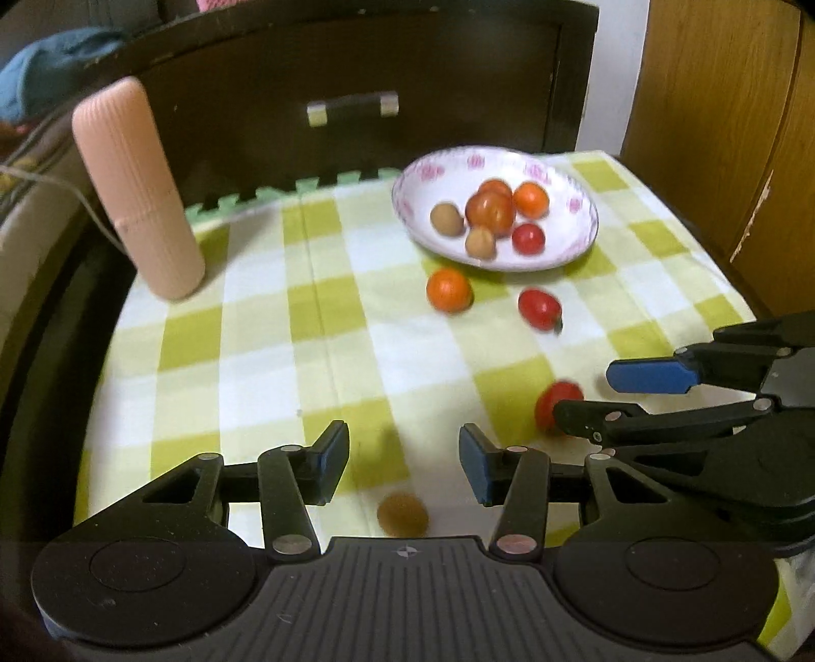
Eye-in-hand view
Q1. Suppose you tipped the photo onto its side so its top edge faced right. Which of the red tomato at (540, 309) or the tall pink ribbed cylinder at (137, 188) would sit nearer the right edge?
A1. the tall pink ribbed cylinder

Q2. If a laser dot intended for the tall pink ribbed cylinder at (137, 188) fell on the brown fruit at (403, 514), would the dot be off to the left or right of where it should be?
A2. right

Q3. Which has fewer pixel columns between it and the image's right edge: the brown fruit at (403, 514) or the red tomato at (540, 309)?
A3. the red tomato

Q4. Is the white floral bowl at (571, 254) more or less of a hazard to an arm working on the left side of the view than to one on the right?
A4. less

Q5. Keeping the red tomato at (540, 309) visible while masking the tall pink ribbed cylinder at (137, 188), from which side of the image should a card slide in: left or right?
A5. left

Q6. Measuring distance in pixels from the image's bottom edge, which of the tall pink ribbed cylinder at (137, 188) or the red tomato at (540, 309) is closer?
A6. the red tomato

